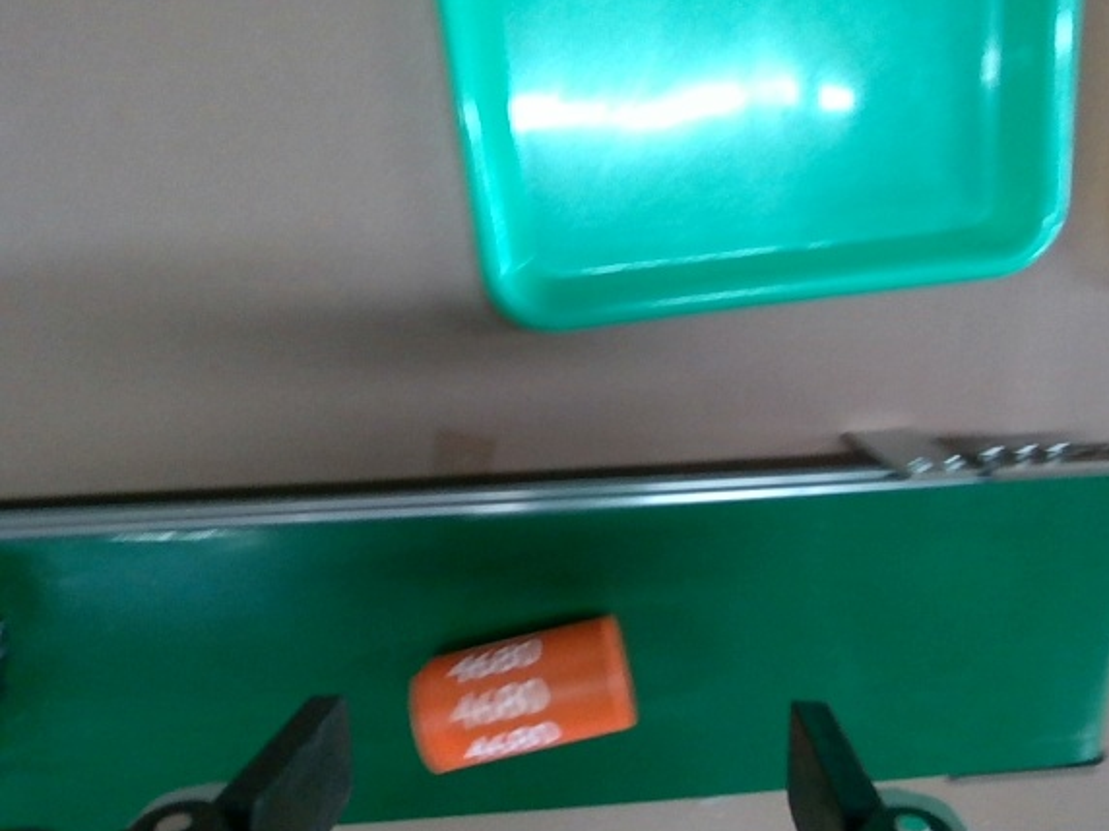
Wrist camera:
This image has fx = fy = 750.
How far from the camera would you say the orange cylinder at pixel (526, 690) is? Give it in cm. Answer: 29.8 cm
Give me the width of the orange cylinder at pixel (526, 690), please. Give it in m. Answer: 0.046 m
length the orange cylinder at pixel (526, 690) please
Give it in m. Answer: 0.088 m
